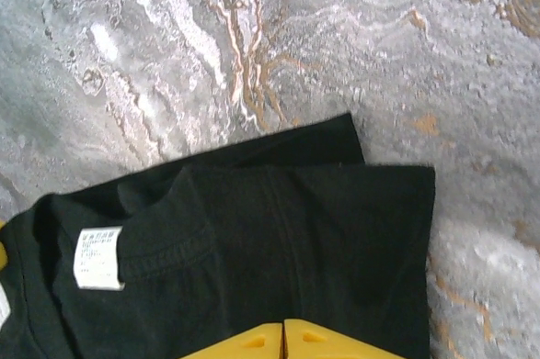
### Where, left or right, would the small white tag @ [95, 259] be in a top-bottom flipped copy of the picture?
Left

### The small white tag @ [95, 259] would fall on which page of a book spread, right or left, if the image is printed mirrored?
Right

